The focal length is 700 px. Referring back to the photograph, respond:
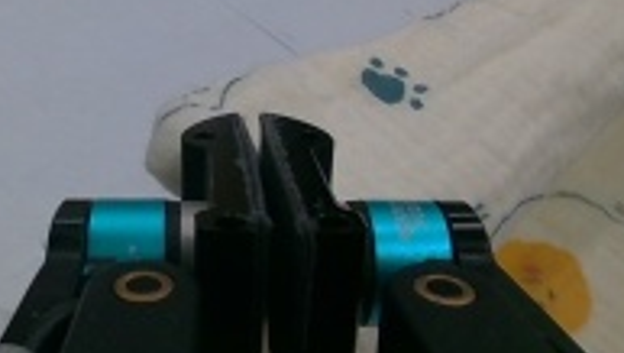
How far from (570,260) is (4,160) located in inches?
6.93

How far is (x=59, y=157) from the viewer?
0.704ft

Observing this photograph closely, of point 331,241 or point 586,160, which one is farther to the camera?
point 586,160

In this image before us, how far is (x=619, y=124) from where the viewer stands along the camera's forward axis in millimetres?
279

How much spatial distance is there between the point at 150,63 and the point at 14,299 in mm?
107

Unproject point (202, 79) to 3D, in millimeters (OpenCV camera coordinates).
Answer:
(-40, -35, 252)

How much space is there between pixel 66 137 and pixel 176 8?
8.3 centimetres

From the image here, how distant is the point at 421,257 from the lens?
84mm

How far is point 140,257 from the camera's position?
0.264 ft

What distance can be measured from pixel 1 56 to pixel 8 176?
0.058m

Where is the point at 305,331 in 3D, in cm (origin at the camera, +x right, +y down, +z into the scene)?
(-0.1, 1.7, 7.9)

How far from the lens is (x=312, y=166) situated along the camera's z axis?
90mm

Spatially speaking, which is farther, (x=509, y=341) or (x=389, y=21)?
(x=389, y=21)

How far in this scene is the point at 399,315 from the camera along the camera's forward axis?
0.072 m

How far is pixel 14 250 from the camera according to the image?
7.44 inches

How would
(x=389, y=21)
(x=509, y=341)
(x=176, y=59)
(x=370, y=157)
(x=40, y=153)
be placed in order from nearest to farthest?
(x=509, y=341) < (x=370, y=157) < (x=40, y=153) < (x=176, y=59) < (x=389, y=21)

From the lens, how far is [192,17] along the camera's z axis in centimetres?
27.5

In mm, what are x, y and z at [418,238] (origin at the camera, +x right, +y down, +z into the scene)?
(12, 7, 84)

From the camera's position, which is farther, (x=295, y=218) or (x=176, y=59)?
(x=176, y=59)

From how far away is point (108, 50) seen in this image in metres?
0.253

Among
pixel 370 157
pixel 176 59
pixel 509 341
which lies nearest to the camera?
pixel 509 341

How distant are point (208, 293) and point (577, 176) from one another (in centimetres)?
20.3
